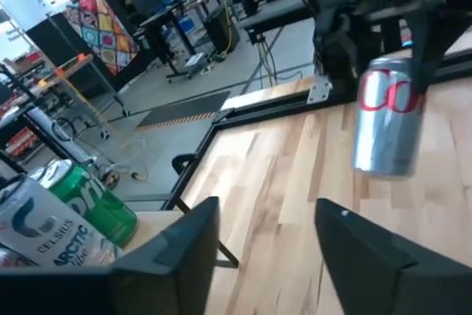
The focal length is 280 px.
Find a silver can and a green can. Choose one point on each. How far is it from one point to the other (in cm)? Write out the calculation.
Silver can: pixel (390, 112), depth ~ 27.4 cm
Green can: pixel (63, 178), depth ~ 32.0 cm
Offset in the image plane ~ 35.4 cm
Depth offset = 32.0 - 27.4 = 4.6 cm
Total distance = sqrt(offset in the image plane**2 + depth offset**2) = sqrt(35.4**2 + 4.6**2) = 35.7 cm
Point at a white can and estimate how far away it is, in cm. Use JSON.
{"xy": [24, 218], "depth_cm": 24.5}
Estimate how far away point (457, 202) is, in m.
0.368
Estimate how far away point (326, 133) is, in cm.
59.4
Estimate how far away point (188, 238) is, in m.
0.071
